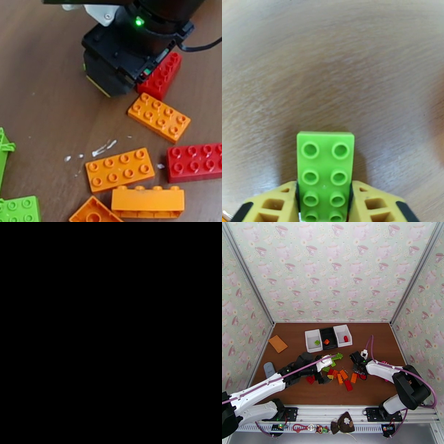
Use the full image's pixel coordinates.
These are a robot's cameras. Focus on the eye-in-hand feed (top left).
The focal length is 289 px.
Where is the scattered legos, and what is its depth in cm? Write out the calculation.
Location: (118, 169)
Opposite edges: (88, 178), (150, 162)
Size in pixels = sqrt((150 - 88)**2 + (178 - 162)**2) = 64 px
True size ~ 6.4 cm
Distance from the camera = focal length * true size / size in pixels = 289 * 6.4 / 64 = 28.9 cm
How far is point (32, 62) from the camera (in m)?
0.38
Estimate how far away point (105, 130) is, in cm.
31.6
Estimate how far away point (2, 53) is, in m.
0.40
